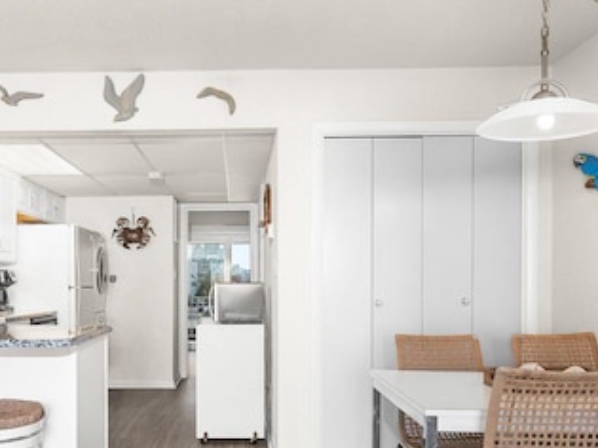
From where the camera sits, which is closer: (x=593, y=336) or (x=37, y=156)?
(x=593, y=336)

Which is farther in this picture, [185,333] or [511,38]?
[185,333]

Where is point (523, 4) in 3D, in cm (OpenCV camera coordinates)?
(104, -102, 294)

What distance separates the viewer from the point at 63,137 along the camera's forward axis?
3.62 m

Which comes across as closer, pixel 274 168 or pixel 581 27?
pixel 581 27

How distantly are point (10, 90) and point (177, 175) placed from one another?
6.87 feet

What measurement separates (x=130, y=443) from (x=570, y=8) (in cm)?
379

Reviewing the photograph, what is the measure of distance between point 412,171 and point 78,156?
8.73 feet

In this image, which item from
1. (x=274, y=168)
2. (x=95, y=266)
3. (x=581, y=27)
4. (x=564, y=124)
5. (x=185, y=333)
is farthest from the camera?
(x=185, y=333)

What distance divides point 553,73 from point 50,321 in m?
4.42

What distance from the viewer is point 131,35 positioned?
3002 millimetres

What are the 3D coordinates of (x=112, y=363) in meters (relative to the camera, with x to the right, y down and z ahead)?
(-2.19, 1.63, 6.14)

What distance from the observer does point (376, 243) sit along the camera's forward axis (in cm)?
356

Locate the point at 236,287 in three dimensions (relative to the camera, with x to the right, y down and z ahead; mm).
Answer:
(-500, 503, 4246)

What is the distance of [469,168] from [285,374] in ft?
5.66

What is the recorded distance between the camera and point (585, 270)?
3.26m

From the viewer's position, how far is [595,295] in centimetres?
317

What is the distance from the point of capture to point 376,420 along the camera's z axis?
8.56 ft

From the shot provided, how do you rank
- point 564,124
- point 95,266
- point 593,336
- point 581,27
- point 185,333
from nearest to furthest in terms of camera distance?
point 564,124 → point 593,336 → point 581,27 → point 95,266 → point 185,333

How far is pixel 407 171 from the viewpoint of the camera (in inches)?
142

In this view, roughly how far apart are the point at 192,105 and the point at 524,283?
2358 mm

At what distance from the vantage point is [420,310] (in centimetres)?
354

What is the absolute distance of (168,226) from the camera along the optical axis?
6.43 m
